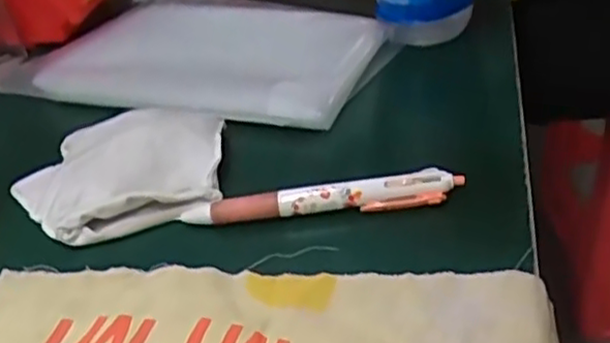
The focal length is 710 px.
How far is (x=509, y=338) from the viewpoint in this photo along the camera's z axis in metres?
0.278

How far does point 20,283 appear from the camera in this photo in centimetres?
34.8

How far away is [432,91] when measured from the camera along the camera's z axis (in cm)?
50.7

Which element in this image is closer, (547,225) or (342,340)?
(342,340)

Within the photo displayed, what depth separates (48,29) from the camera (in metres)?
0.569

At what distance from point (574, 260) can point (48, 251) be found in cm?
94.6

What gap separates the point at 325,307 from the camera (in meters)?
0.306

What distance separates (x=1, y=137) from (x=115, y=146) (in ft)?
0.414

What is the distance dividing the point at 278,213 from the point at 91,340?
0.351ft

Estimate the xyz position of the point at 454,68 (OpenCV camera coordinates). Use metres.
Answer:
(0.108, -0.074, 0.506)

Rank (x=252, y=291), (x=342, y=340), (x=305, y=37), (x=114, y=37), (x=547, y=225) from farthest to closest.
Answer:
(x=547, y=225)
(x=114, y=37)
(x=305, y=37)
(x=252, y=291)
(x=342, y=340)

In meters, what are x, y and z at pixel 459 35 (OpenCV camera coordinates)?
(0.110, -0.097, 0.498)

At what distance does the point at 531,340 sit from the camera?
27.6 centimetres

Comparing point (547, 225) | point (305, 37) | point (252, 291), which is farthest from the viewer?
point (547, 225)

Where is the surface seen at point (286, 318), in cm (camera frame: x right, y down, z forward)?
(-0.8, 6.3, 30.3)

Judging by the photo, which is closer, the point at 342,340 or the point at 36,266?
the point at 342,340

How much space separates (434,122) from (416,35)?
0.063 meters

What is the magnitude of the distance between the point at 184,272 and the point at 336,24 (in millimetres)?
229

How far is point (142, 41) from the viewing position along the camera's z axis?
1.652ft

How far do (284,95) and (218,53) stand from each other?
0.072m

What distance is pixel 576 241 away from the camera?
1.096 meters

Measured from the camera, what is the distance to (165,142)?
40.3 centimetres
